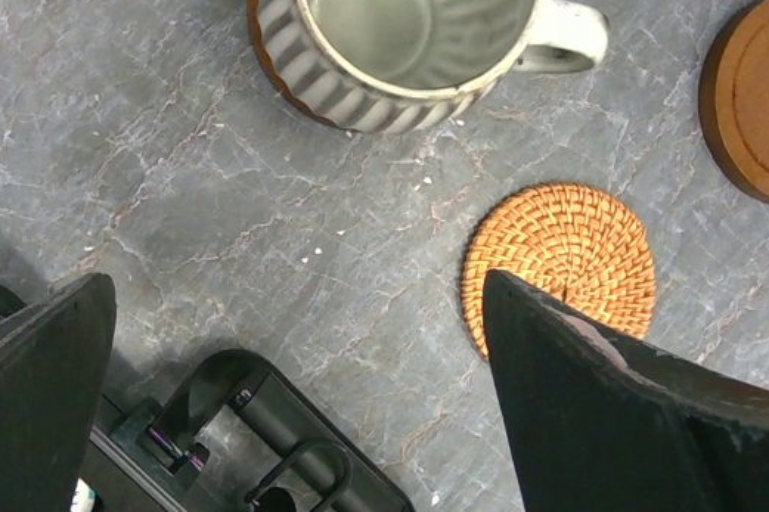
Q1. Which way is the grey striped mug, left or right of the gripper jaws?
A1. Right.

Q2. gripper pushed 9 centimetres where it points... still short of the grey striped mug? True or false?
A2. True.

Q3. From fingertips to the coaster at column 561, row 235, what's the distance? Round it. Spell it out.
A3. Twenty centimetres.

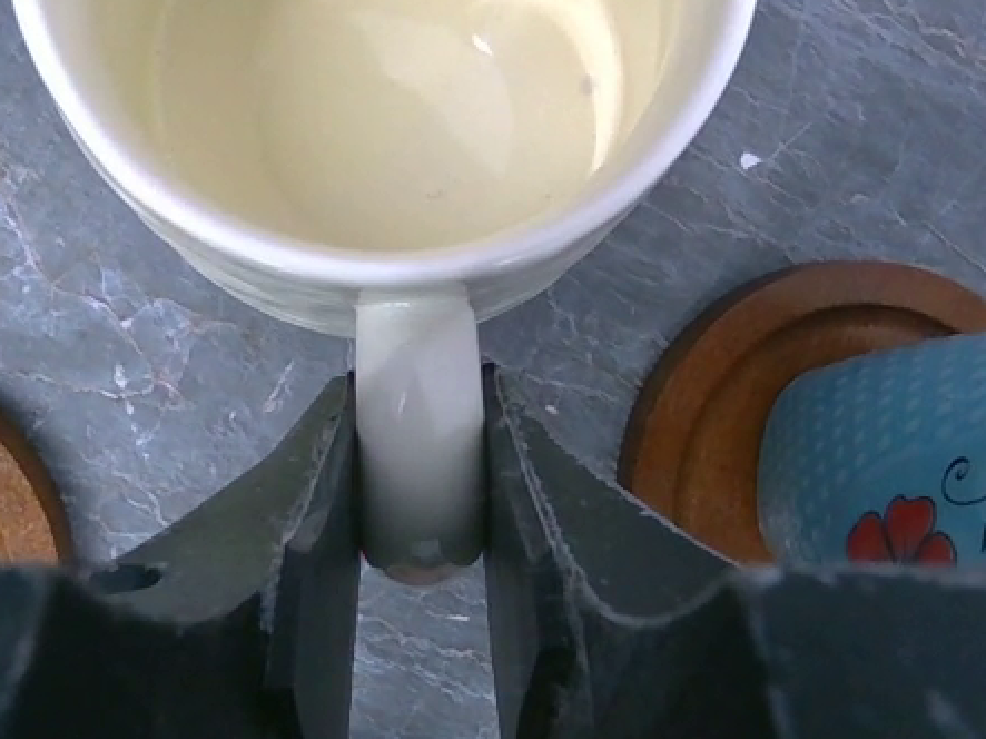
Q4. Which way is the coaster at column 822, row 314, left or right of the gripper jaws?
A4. Right.

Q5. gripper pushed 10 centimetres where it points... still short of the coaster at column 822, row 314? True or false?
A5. False.

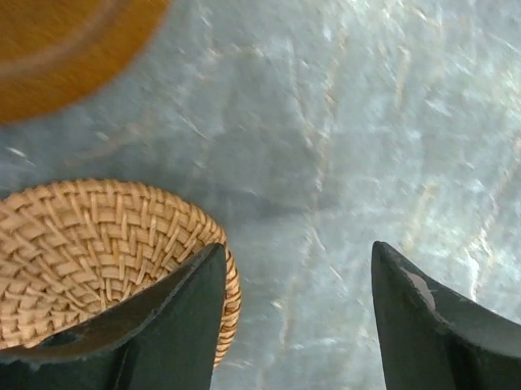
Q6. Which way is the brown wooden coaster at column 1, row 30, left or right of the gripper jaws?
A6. Left.

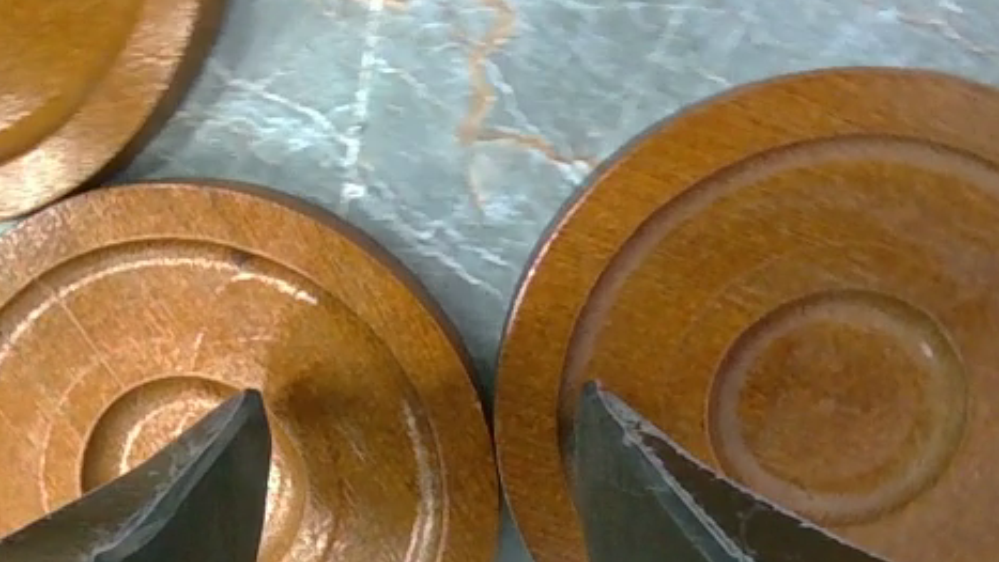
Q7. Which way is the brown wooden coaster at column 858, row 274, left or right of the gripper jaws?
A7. Right.

